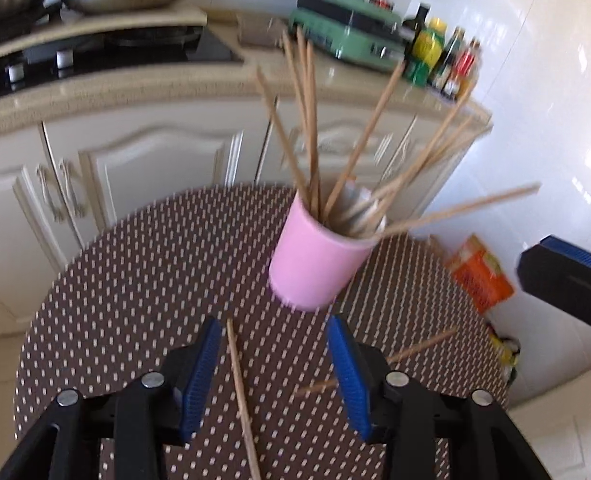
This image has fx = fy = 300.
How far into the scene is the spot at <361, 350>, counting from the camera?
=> Around 3.6 inches
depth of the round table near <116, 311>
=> Around 9.2 inches
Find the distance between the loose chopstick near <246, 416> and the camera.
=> Around 8.2 inches
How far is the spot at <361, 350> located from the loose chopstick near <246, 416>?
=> Around 6.7 inches
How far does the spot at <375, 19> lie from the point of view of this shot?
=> Around 21.4 inches
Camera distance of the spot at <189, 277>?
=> Around 11.0 inches
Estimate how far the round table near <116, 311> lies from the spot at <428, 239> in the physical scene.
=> Around 41.9 inches
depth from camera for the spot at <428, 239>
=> Around 41.5 inches
